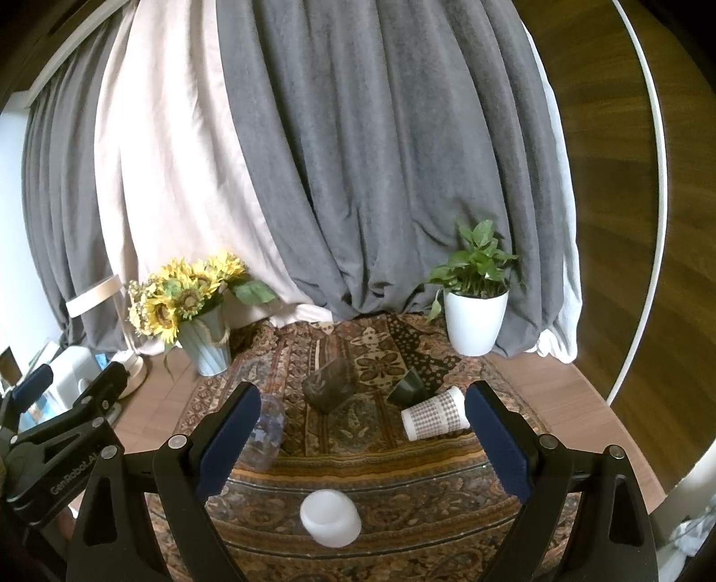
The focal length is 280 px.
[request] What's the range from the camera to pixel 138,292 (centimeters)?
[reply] 44.1 cm
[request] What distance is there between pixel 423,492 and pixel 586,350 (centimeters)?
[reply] 45.2 cm
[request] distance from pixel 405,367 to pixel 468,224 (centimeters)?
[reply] 33.9 cm
